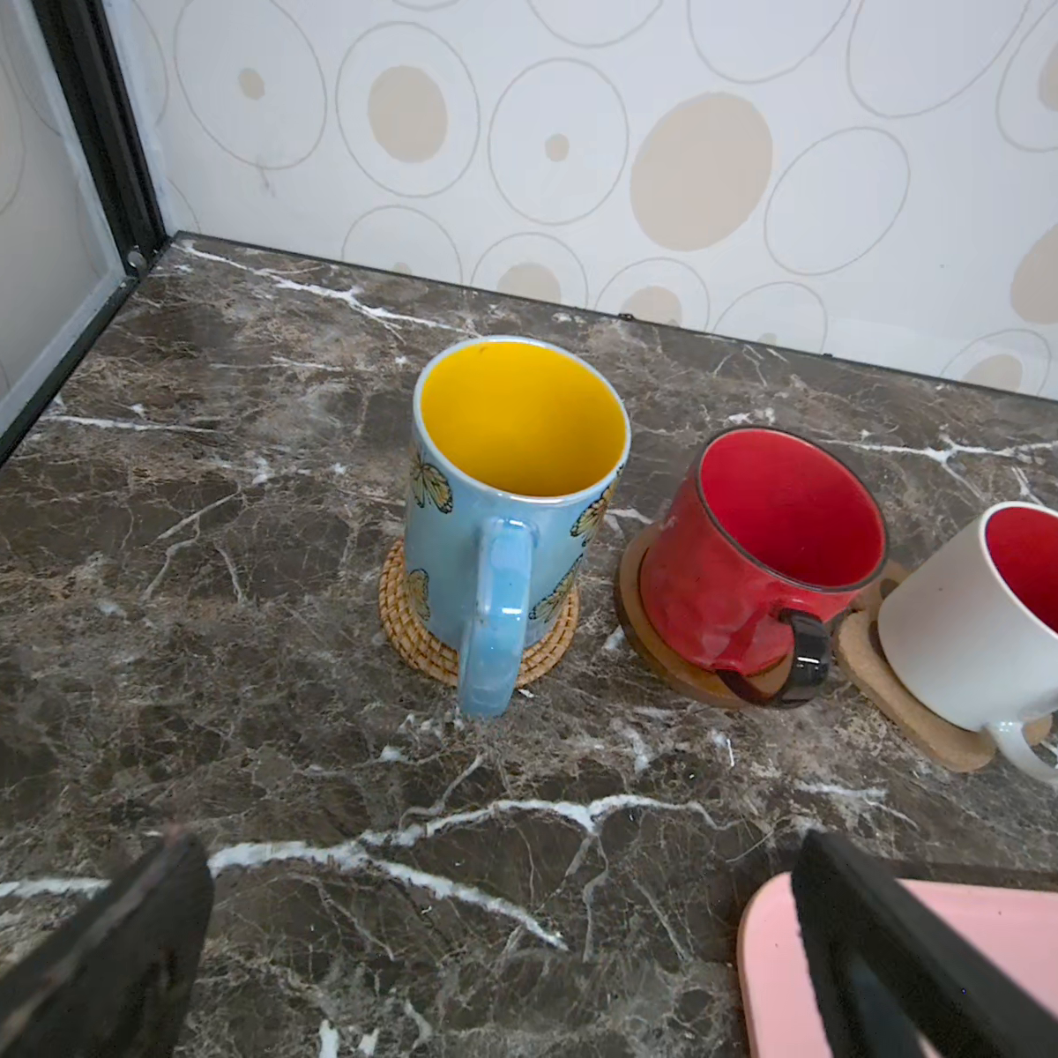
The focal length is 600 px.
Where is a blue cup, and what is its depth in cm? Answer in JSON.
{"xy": [521, 424], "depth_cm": 26.8}
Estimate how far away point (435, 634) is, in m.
0.284
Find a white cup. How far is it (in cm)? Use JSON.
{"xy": [1026, 619], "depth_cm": 25.6}
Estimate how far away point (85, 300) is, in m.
0.459
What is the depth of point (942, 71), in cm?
40.2
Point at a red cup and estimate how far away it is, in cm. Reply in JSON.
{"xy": [762, 519], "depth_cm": 31.9}
